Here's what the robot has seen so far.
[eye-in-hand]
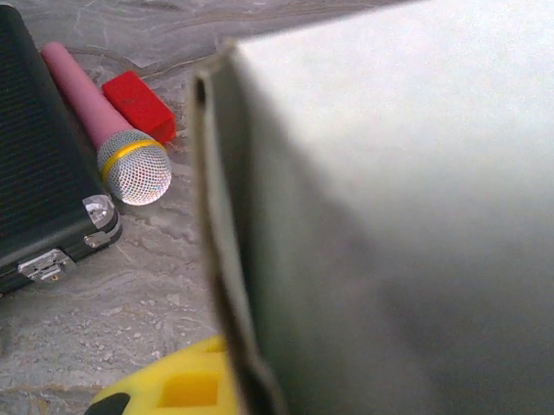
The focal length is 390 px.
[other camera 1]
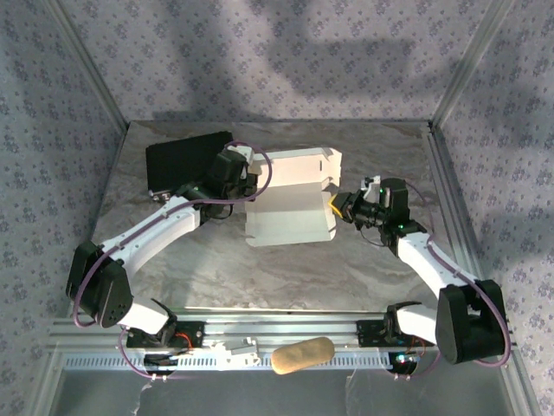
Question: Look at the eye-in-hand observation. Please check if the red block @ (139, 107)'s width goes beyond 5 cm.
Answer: Nope

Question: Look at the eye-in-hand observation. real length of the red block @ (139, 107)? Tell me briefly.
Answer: Probably 6.8 cm.

